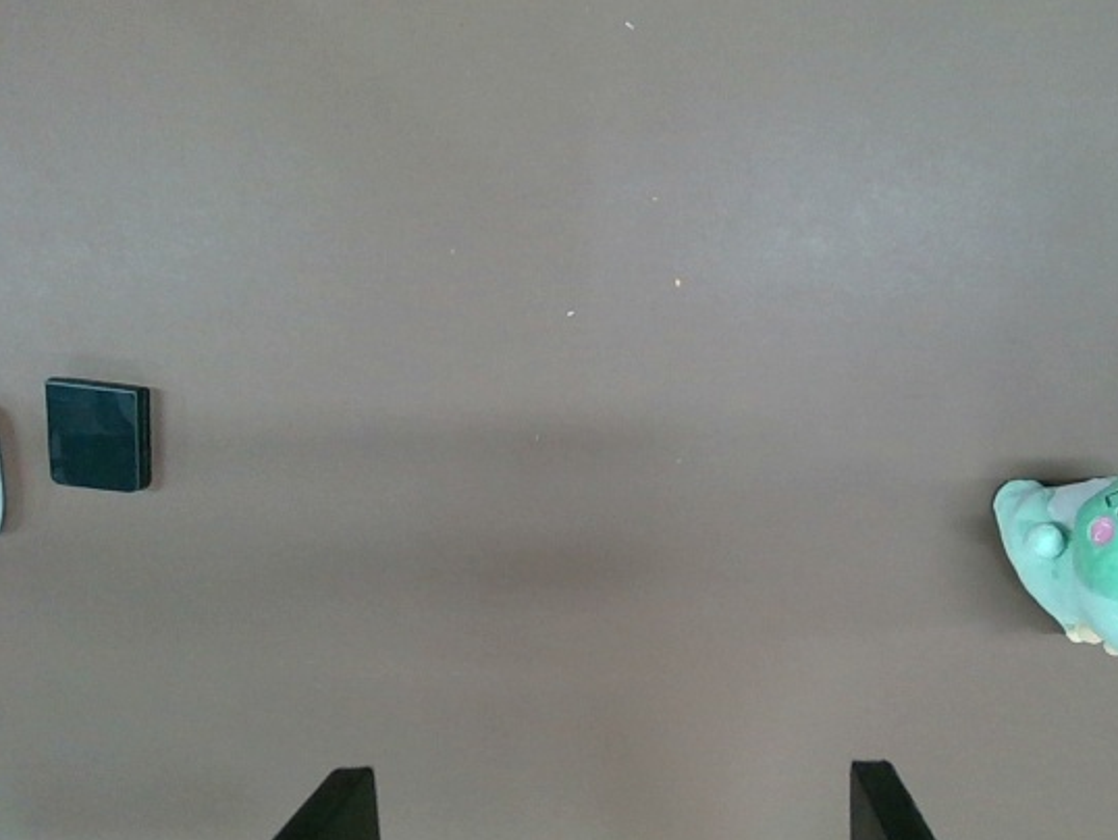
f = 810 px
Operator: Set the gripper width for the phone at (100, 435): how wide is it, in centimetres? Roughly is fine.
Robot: 8 centimetres
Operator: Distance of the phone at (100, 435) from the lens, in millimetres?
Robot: 617 millimetres
